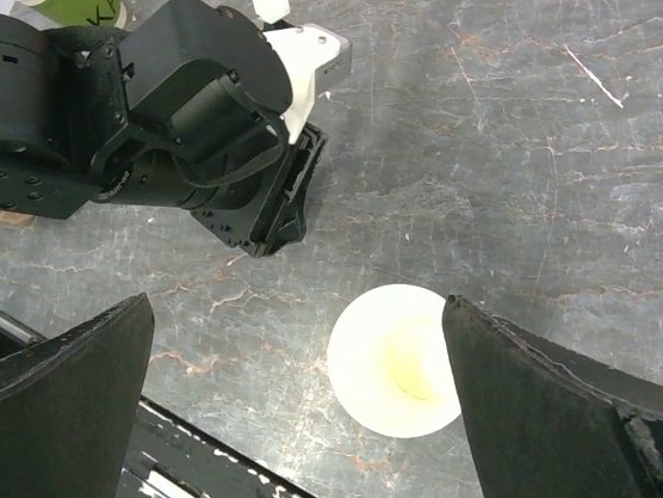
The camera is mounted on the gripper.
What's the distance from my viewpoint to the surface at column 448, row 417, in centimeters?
The surface at column 448, row 417 sits 29.0cm from the camera.
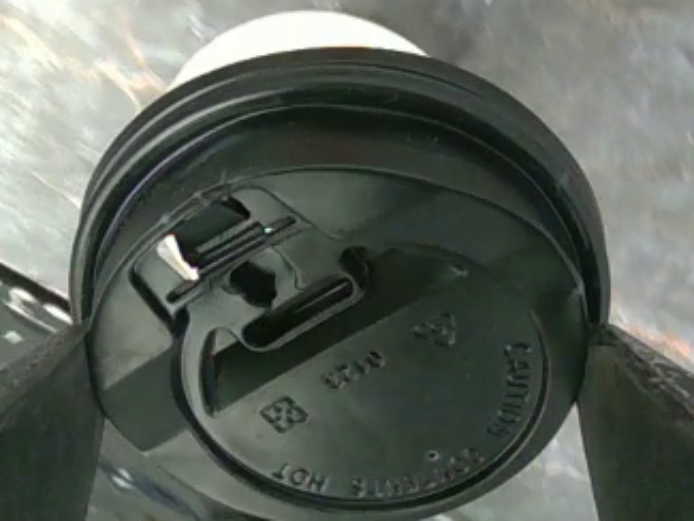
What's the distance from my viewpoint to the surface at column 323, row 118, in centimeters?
The surface at column 323, row 118 sits 12.6cm from the camera.
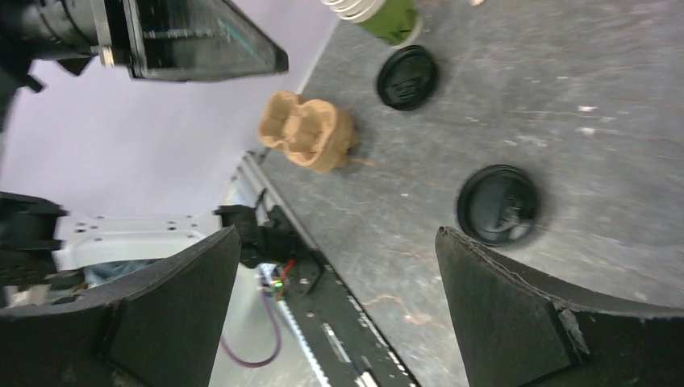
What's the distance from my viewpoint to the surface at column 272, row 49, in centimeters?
The surface at column 272, row 49 sits 20.5cm from the camera.
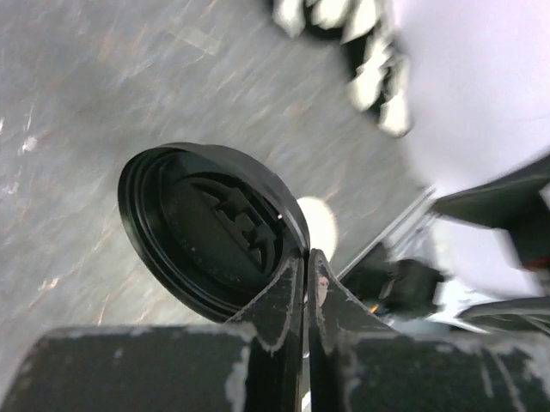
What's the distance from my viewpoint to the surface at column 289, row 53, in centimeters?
The surface at column 289, row 53 sits 55.0cm from the camera.
